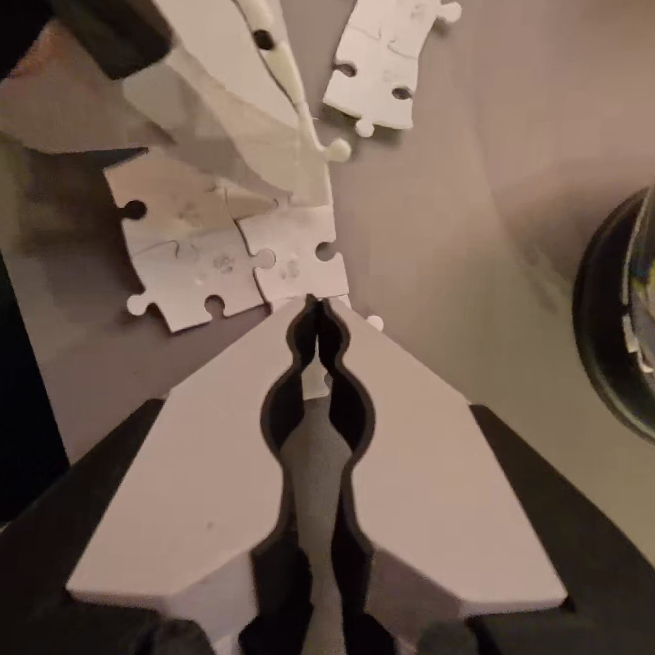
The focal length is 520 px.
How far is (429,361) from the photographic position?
164 mm

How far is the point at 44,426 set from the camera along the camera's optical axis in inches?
10.23

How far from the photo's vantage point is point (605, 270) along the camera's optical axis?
17.0 cm

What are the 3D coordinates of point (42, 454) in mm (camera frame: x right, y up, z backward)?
(-146, -66, -256)

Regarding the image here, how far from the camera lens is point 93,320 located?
14.9cm

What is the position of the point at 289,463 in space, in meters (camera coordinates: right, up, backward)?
(-0.012, -0.042, -0.154)

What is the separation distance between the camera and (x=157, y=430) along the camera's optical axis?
0.087 metres

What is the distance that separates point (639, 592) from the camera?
0.064 metres

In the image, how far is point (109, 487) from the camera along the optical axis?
0.248 ft

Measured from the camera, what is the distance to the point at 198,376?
10.1cm

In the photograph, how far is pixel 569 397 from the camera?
171 mm
